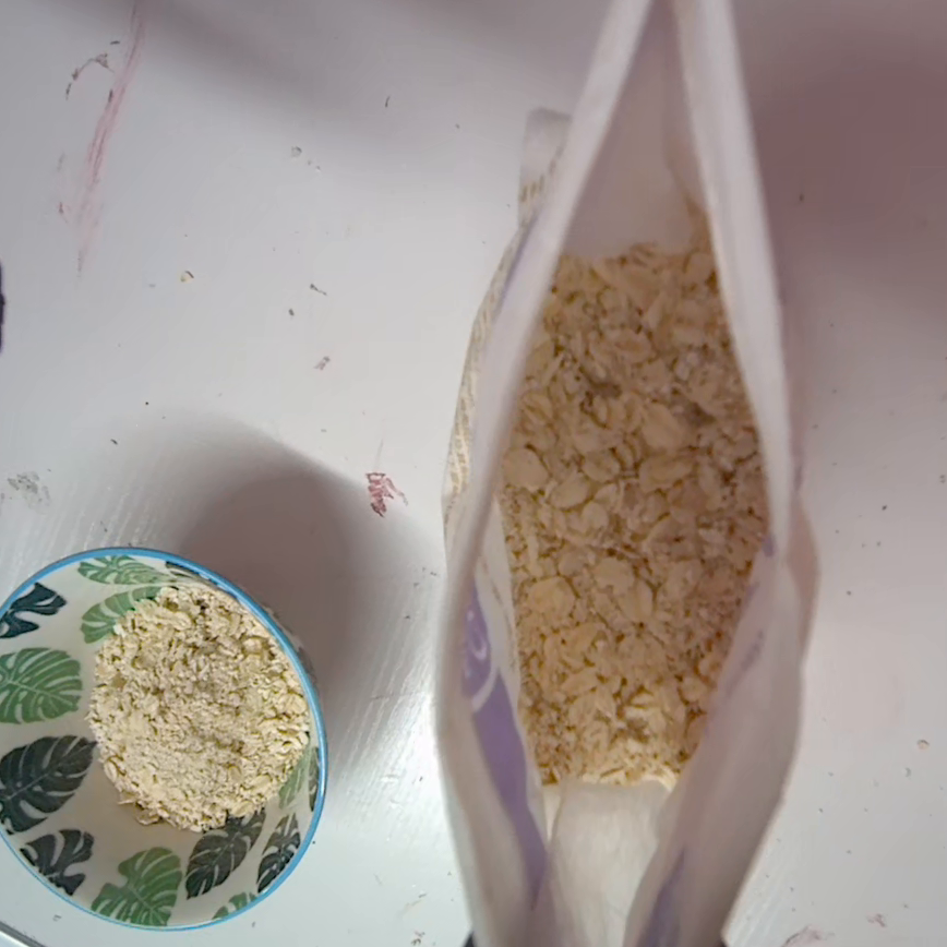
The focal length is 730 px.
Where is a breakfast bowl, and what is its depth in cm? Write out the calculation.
Pixel: (32, 682)
Edge pixels: (137, 548), (155, 929)
Size in pixels = sqrt((155 - 137)^2 + (929 - 548)^2) = 381 px
True size ≈ 12.2 cm
Depth = focal length * true size / size in pixels = 730 * 12.2 / 381 = 23.4 cm
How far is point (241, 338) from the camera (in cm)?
27.6
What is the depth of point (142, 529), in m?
0.288
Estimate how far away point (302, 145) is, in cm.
26.6
